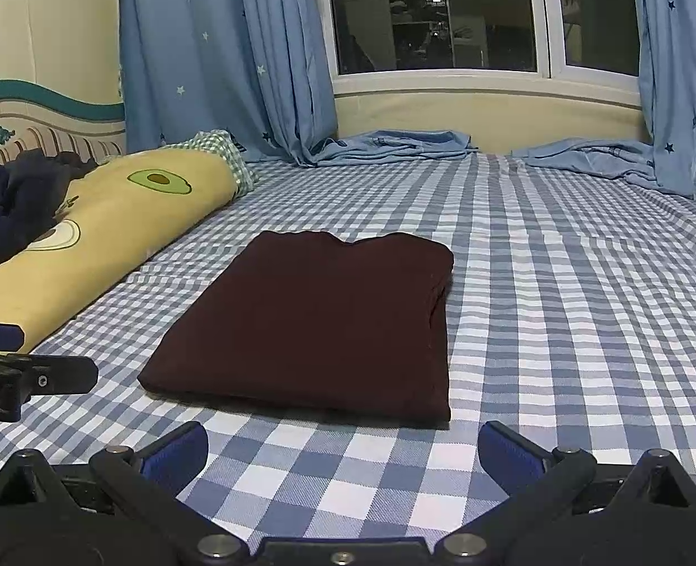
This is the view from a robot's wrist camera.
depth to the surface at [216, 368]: 14 in.
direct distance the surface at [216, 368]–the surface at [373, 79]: 52 in.
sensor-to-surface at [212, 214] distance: 37 in.
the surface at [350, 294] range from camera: 17 in.
